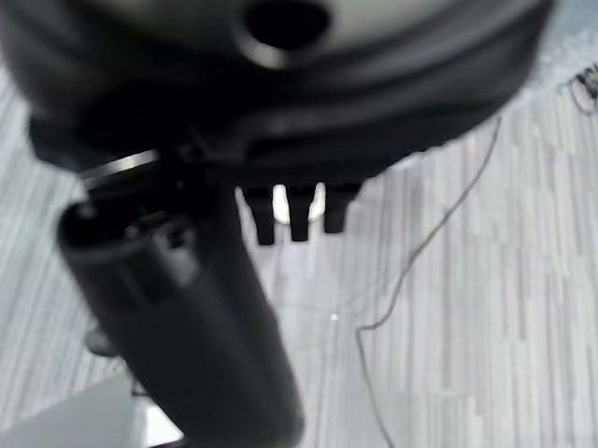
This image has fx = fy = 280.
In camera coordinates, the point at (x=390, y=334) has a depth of 30.2 inches.
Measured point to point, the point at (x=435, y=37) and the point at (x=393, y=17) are 0.3 inches apart.
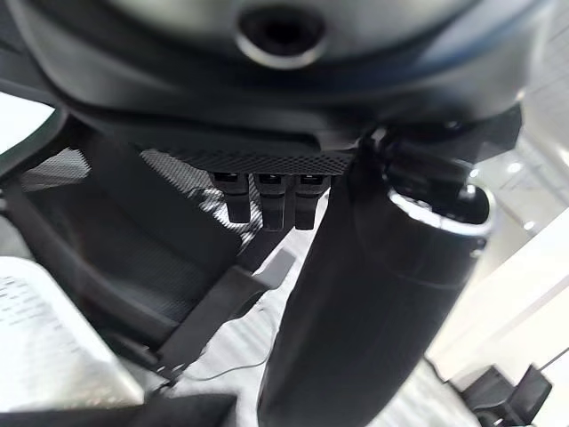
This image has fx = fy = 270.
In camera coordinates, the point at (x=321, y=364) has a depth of 3.1 inches.
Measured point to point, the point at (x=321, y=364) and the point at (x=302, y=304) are 0.7 inches apart.
